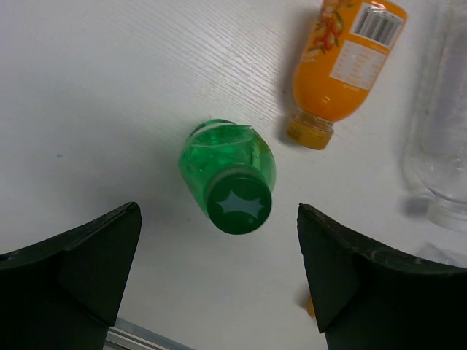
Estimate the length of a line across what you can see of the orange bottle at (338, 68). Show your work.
Actual span ≈ 5.8 cm
Edge pixels: (303, 51), (372, 85)
Span in the image = √((372 − 303)² + (85 − 51)²) = 77 px
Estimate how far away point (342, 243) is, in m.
0.090
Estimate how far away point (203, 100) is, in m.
0.263
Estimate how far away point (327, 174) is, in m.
0.295
